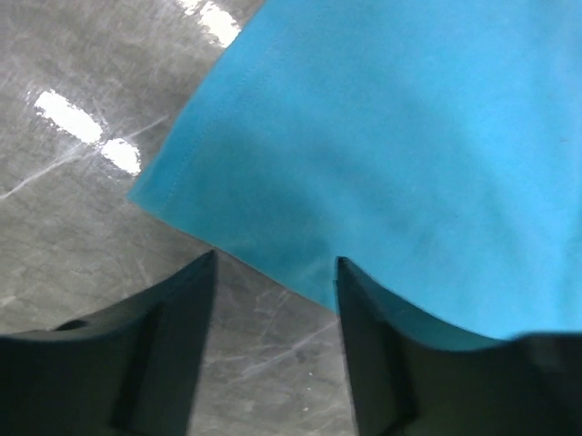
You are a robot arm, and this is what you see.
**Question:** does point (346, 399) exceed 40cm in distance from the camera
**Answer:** No

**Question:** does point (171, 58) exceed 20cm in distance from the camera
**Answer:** No

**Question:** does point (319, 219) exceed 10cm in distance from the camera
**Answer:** Yes

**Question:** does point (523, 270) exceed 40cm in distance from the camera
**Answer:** No

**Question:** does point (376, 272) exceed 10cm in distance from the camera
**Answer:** Yes

